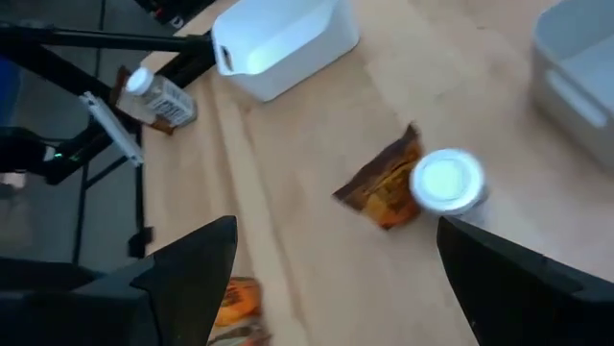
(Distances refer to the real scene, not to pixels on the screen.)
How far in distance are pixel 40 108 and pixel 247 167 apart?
3.710m

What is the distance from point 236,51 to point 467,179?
0.414m

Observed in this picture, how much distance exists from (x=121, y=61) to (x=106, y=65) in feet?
0.721

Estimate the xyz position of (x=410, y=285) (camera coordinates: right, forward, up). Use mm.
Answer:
(96, 293, -105)

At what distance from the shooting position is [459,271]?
93 millimetres

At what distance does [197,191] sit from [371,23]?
1.167 feet

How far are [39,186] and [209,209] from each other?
3.007m

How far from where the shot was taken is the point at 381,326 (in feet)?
0.956

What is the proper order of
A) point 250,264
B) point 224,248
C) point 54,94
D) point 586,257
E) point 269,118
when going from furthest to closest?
point 54,94 → point 269,118 → point 250,264 → point 586,257 → point 224,248

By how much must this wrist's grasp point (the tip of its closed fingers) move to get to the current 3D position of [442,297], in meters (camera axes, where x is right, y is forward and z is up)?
(0.110, 0.168, -0.092)

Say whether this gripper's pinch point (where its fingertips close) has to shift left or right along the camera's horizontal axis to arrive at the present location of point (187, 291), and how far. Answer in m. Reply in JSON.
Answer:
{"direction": "left", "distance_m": 0.039}

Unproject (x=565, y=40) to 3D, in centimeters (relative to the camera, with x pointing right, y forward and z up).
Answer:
(23.1, 27.6, 12.0)

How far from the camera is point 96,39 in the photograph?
0.481 meters

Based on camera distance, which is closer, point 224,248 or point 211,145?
point 224,248

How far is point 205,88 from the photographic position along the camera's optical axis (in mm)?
567

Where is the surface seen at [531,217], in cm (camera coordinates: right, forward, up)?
(19.4, 26.8, -3.8)

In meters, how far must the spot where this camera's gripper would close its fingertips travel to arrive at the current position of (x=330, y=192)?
0.260

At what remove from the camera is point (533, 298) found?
66 mm

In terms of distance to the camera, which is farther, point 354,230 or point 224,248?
point 354,230

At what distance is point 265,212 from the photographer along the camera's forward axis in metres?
0.402

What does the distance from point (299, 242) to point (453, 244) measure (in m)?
0.279

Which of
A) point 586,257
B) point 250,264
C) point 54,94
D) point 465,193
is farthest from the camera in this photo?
point 54,94

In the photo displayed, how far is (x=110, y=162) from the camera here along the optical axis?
2208 mm

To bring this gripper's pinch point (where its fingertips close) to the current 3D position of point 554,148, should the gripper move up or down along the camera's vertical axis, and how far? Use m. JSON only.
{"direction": "up", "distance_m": 0.042}

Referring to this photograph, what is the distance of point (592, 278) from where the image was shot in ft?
0.210

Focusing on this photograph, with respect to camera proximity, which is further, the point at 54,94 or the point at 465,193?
the point at 54,94

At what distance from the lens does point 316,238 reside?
355 millimetres
